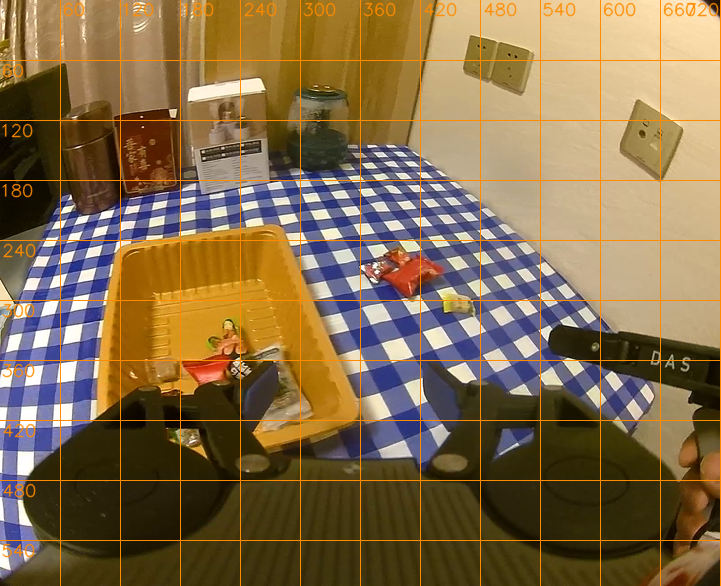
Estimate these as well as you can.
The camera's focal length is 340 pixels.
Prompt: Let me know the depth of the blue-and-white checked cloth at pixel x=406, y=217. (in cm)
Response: roughly 57.8 cm

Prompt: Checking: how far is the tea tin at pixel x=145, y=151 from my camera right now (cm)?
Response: roughly 48.8 cm

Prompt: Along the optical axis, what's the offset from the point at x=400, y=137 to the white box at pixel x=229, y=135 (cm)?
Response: roughly -31.0 cm

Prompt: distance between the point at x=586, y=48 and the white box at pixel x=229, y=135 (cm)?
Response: roughly 62.4 cm

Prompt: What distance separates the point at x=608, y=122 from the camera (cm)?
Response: roughly 35.3 cm

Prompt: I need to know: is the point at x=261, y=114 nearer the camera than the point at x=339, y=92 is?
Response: yep

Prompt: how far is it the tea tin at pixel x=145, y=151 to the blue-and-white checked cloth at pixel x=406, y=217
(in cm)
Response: roughly 49.0 cm

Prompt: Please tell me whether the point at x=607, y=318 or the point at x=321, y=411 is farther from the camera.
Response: the point at x=607, y=318

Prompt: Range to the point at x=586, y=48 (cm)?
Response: roughly 33.2 cm

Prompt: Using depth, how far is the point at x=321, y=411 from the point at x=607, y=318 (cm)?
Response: roughly 47.7 cm

